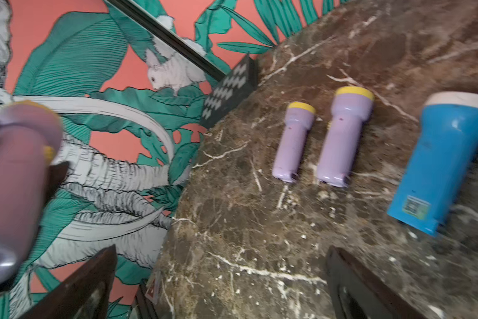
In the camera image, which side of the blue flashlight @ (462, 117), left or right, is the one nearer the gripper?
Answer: left
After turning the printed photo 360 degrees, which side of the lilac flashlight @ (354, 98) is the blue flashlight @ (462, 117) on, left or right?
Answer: right
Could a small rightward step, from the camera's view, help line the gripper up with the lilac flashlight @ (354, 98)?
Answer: yes
